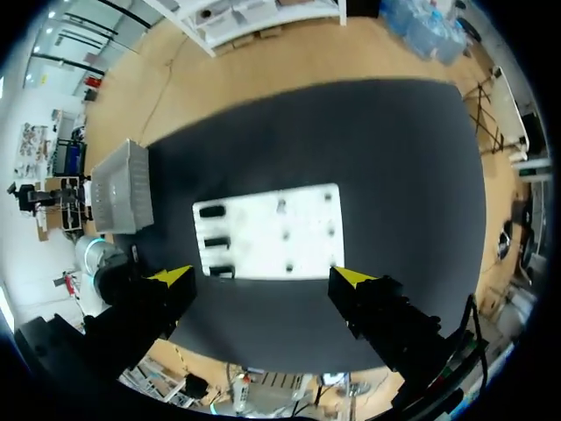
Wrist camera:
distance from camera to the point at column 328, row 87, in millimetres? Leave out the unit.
293
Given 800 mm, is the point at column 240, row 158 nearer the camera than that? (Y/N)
Y
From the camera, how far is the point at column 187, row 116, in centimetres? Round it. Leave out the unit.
131
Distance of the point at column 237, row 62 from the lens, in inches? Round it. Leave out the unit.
45
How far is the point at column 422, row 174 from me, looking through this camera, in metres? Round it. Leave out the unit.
0.25
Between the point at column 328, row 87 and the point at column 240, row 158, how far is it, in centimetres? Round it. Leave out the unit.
23
